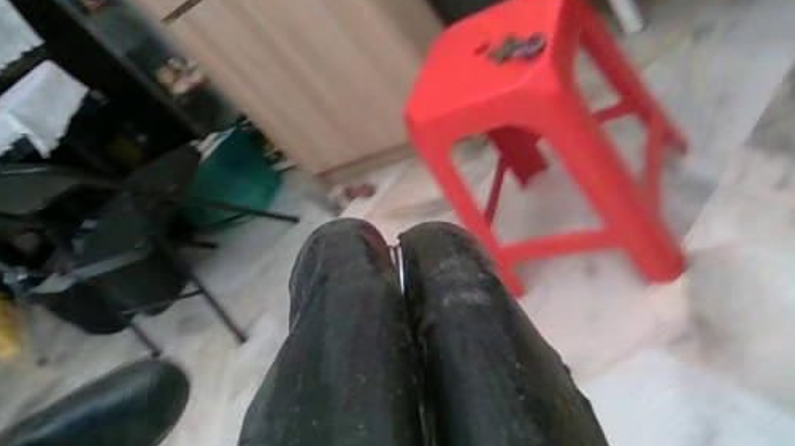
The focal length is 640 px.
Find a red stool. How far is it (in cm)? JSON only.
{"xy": [522, 99], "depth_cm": 87.8}
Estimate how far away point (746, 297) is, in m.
0.926
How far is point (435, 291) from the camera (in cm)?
7.3
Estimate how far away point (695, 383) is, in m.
0.893
